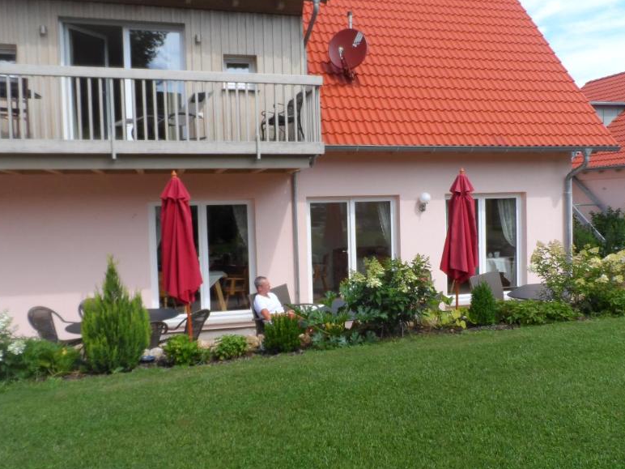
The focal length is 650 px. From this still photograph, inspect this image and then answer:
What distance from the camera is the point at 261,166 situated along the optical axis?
9.87m

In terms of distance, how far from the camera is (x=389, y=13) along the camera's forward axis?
13359 millimetres

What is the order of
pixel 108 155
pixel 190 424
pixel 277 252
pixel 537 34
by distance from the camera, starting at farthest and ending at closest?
pixel 537 34, pixel 277 252, pixel 108 155, pixel 190 424

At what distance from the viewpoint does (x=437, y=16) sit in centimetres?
1362

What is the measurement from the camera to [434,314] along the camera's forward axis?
9549 millimetres

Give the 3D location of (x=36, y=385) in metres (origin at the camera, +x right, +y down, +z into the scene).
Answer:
(-3.06, 1.68, 7.47)

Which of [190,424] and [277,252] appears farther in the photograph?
[277,252]

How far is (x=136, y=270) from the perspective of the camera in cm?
1058

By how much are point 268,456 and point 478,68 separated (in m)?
9.89

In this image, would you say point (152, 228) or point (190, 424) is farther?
point (152, 228)

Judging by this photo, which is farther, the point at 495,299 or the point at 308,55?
the point at 308,55

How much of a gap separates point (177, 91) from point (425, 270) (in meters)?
4.47

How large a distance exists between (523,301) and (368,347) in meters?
3.05

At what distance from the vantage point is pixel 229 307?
438 inches

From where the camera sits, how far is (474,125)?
38.3 ft

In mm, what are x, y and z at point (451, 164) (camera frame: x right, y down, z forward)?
(2502, -1255, 11675)

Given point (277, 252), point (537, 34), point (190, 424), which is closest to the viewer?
point (190, 424)

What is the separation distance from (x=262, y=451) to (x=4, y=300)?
6.55 m

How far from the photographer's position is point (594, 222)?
17.6m

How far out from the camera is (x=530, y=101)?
1248cm

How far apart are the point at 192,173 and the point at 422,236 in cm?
412

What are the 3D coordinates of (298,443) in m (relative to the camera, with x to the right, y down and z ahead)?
(-0.11, 1.71, 5.35)

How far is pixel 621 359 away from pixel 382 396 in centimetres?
298
